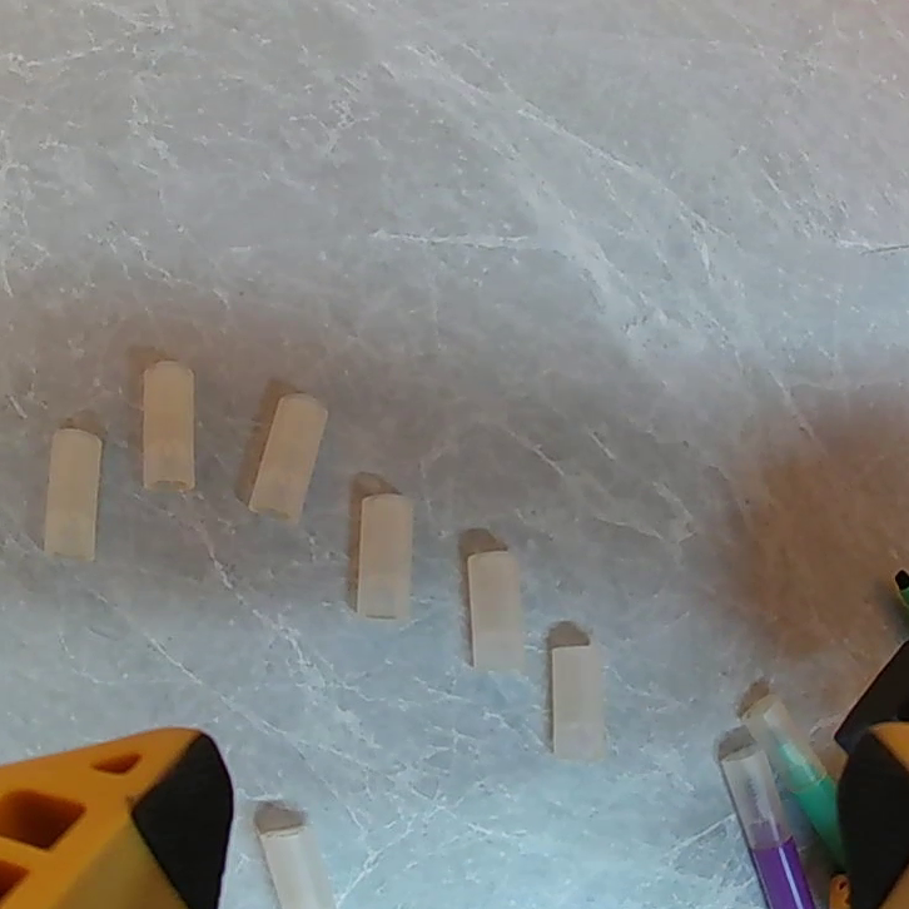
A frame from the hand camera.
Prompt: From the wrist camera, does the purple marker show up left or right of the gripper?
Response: Right.

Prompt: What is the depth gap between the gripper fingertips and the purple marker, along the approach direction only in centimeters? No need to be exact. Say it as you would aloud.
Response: Nine centimetres.

